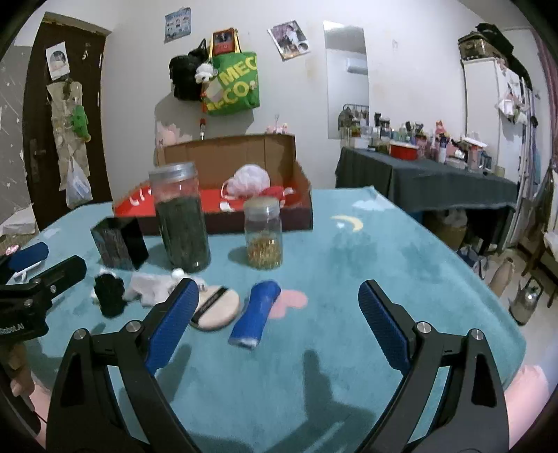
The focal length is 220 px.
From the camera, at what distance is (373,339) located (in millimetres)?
147

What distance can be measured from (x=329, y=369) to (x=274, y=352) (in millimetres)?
45

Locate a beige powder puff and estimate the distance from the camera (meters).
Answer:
(215, 307), 0.178 meters

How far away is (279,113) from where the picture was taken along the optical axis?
1.24 metres

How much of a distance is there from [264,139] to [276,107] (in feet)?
2.88

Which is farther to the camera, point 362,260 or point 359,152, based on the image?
point 359,152

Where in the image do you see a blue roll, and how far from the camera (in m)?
[257, 314], 0.168 m

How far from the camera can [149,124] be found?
122.0 cm

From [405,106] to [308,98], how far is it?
72.2 cm

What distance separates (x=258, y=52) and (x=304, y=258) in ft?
4.53

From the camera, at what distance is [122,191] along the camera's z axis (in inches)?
55.83

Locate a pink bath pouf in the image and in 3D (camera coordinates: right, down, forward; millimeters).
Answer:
(252, 182), at (-54, -86, 458)

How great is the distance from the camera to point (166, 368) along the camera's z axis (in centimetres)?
12.4

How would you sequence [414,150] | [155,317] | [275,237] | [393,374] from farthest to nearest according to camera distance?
[414,150]
[275,237]
[393,374]
[155,317]

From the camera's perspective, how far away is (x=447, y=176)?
0.72 meters

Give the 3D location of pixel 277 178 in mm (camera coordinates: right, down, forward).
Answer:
(0, -113, 552)

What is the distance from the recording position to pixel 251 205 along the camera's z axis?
22.9cm

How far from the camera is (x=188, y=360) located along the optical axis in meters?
0.14

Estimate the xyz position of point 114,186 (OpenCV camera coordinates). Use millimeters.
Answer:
(-1345, -296, 1398)

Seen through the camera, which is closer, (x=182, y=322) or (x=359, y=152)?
(x=182, y=322)
